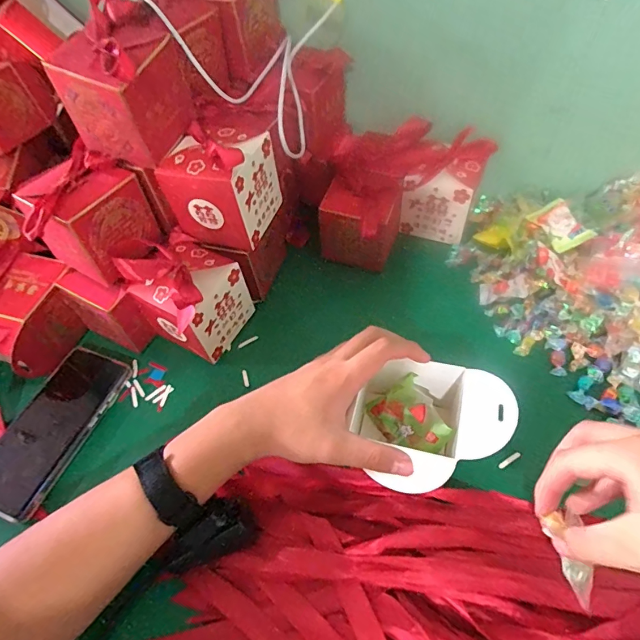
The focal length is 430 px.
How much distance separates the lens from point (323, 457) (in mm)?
319

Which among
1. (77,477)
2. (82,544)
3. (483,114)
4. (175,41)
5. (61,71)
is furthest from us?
(483,114)

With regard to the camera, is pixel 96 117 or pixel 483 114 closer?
pixel 96 117

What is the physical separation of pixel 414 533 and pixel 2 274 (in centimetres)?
48.9

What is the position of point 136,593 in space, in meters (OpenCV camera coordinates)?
(-0.143, 0.214, 0.337)

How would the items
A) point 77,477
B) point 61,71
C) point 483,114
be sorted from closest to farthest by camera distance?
point 61,71
point 77,477
point 483,114

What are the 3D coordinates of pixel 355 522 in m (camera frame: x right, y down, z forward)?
(0.029, 0.166, 0.353)

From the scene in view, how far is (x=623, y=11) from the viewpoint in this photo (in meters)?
0.39

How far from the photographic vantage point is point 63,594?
30.5cm

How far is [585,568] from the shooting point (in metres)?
0.29

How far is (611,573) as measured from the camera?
31.2cm

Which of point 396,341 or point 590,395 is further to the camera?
point 590,395

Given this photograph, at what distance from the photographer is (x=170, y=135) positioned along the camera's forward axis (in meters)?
0.41

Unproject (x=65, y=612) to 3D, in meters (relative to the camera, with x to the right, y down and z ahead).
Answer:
(-0.181, 0.209, 0.307)

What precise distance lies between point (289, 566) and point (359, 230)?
13.81 inches

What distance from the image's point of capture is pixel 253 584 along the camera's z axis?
0.34 m

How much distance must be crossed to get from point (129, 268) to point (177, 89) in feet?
0.56

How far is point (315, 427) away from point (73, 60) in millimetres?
353

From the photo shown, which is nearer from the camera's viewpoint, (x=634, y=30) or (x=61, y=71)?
(x=61, y=71)

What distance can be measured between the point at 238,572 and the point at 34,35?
73.9 centimetres

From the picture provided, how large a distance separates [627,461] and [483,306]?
266mm

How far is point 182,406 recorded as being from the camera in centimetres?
46.0

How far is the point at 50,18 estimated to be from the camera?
2.033 feet
